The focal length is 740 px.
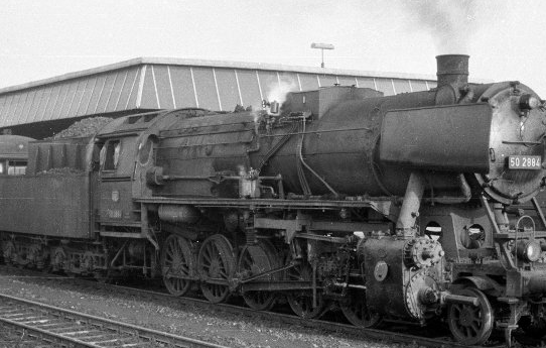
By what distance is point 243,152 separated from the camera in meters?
13.6

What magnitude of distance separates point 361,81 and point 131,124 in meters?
18.3

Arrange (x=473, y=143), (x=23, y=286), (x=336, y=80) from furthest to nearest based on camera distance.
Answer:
(x=336, y=80) → (x=23, y=286) → (x=473, y=143)

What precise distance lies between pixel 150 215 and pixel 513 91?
26.6 ft

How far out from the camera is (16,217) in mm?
19647

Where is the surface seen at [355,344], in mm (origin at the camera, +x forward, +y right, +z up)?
(10241, 1133, -2345)

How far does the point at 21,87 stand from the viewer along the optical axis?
3452cm

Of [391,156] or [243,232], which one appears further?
[243,232]

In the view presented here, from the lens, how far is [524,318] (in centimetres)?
1052

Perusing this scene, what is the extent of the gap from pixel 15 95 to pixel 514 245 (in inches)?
1193

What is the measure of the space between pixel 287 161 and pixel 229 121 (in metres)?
2.01

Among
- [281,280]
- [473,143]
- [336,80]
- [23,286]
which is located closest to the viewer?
[473,143]

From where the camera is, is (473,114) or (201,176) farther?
(201,176)

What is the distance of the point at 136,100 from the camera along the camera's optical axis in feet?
88.7

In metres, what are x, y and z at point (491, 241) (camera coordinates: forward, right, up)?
(10.07, 2.99, -0.93)

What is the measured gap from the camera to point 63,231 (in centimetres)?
1740

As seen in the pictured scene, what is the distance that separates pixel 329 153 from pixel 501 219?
9.33 ft

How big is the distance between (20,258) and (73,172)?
15.0ft

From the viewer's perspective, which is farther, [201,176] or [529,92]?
[201,176]

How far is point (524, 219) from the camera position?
11.0 m

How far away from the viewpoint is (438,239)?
10.3 metres

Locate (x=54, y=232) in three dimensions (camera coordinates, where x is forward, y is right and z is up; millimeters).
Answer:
(17767, -5102, -1365)

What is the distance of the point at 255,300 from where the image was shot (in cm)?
1359
